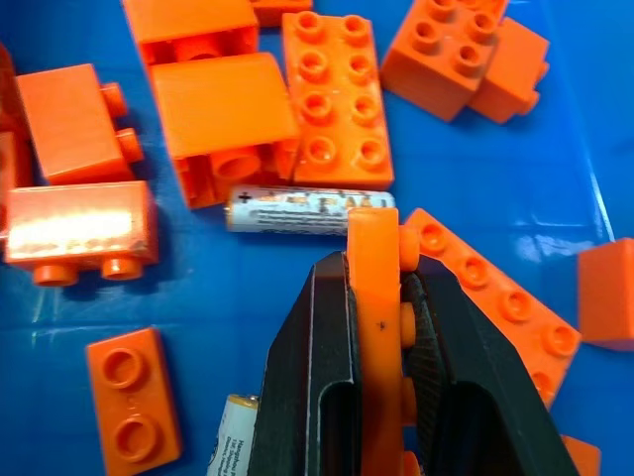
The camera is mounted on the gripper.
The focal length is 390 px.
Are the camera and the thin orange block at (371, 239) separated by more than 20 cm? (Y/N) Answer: N
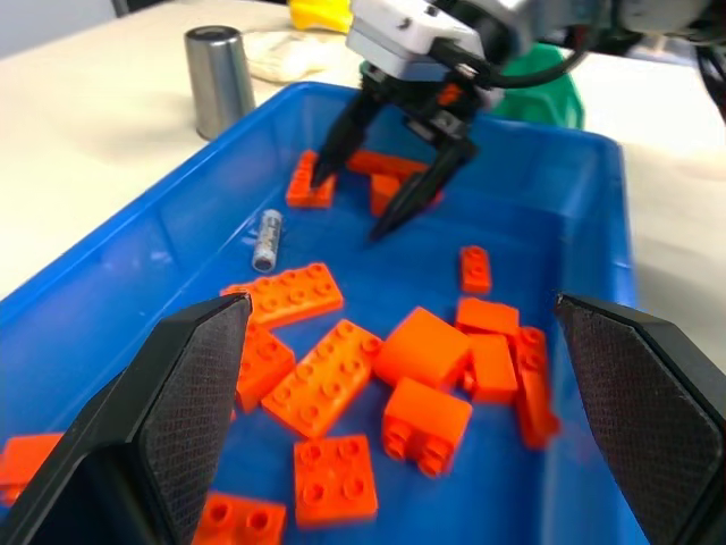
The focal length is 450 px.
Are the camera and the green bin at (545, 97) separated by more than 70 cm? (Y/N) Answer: N
